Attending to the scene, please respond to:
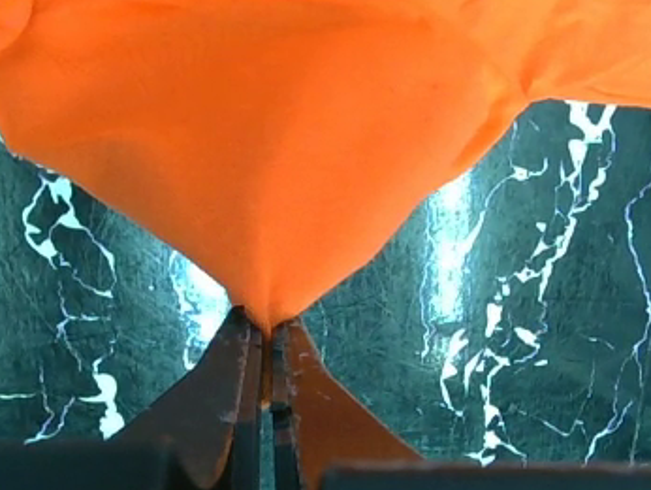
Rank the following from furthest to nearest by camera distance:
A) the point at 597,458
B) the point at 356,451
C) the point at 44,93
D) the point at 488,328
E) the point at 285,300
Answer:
the point at 597,458, the point at 488,328, the point at 44,93, the point at 285,300, the point at 356,451

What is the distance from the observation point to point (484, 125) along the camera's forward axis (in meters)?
0.27

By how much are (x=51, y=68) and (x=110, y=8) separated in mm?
26

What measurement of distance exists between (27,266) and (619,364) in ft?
0.85

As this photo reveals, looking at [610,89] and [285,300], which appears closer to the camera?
[285,300]

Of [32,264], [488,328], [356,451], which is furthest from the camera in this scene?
[488,328]

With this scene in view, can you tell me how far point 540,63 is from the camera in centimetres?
27.8

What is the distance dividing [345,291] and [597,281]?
117mm

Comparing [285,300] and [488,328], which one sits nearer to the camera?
[285,300]

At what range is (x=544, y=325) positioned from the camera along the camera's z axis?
12.60 inches

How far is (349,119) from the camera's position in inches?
8.47

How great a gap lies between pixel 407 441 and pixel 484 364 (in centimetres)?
23.8

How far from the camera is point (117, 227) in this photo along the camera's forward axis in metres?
0.24

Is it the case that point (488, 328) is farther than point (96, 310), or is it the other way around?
point (488, 328)

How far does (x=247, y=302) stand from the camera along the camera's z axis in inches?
5.70

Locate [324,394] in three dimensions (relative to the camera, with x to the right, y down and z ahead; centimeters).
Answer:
(0.0, 2.0, 10.1)

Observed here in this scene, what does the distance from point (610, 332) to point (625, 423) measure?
0.165ft

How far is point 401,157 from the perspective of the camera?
0.22 metres

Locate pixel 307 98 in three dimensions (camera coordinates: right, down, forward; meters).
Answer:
(-0.005, -0.042, 0.213)

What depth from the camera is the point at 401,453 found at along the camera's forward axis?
84 mm

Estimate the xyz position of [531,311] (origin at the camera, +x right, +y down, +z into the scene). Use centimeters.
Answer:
(8.6, 2.8, 31.6)

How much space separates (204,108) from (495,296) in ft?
0.52

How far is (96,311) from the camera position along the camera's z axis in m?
0.25
